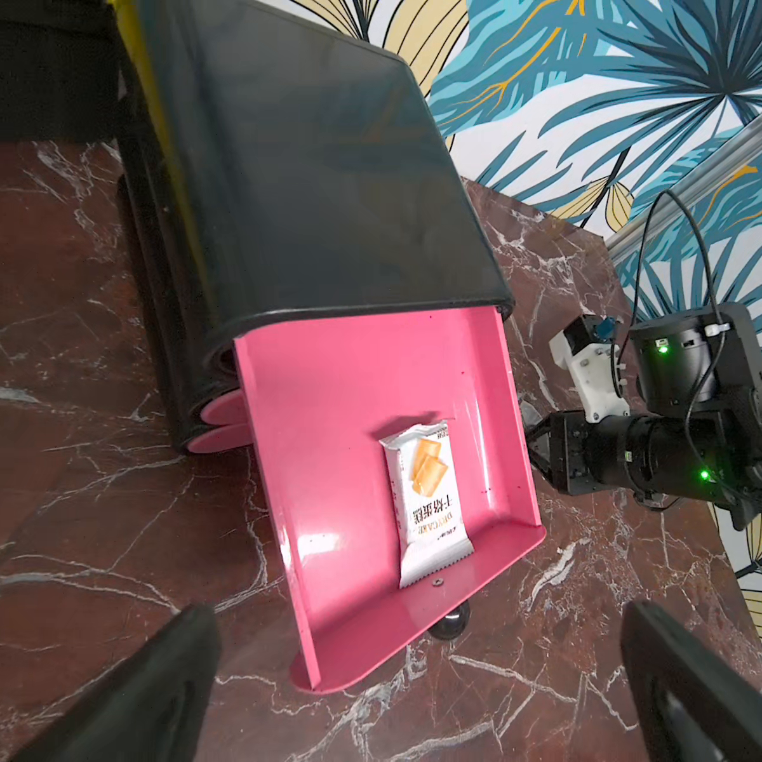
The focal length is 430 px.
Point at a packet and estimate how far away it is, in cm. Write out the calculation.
Position in the image: (435, 543)
Endpoints: (408, 428), (437, 570)
Size in the image = sqrt((437 - 408)**2 + (570 - 428)**2) = 145 px
Physical size ~ 8.4 cm
Depth = focal length * physical size / size in the image = 430 * 8.4 / 145 = 24.9 cm
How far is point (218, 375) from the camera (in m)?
0.202
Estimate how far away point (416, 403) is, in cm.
27.4
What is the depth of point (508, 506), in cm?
30.6
